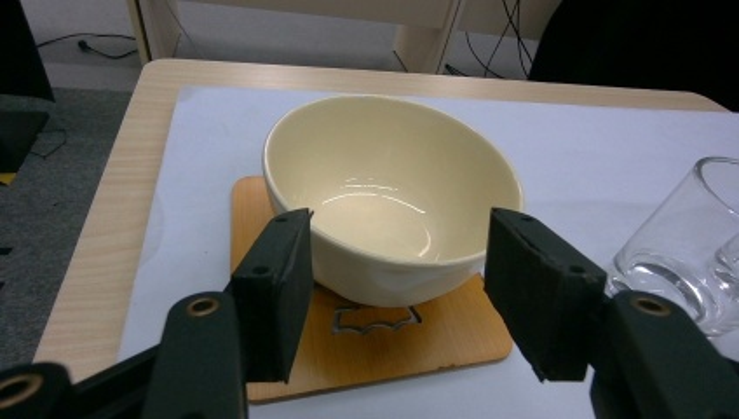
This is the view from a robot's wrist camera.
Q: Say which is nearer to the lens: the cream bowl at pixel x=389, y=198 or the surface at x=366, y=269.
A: The surface at x=366, y=269.
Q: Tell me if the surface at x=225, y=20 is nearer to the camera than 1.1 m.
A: Nope.
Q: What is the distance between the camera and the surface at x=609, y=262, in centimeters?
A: Around 25.3 cm.
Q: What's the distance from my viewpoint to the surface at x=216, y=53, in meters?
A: Around 1.826 m.
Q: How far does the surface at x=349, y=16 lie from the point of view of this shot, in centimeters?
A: Around 152.2 cm.
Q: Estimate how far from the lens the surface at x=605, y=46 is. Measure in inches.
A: Around 53.1 in.
